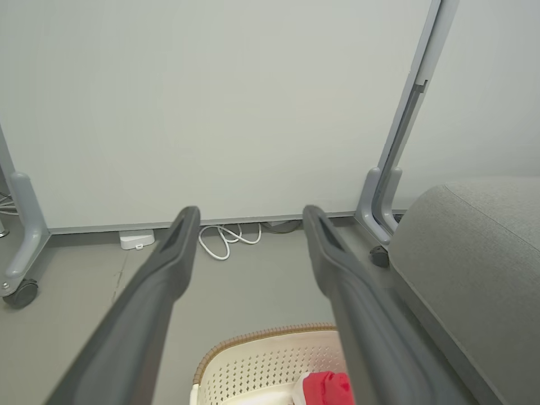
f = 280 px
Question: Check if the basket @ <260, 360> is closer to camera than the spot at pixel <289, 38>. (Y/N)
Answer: Y

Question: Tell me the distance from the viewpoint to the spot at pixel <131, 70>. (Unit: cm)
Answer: around 55.0 cm

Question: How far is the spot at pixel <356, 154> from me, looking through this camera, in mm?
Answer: around 811 mm

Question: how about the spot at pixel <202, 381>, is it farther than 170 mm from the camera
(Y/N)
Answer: Y

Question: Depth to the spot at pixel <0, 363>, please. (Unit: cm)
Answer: around 47.8 cm

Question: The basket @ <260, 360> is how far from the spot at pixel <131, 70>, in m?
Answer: around 0.617 m

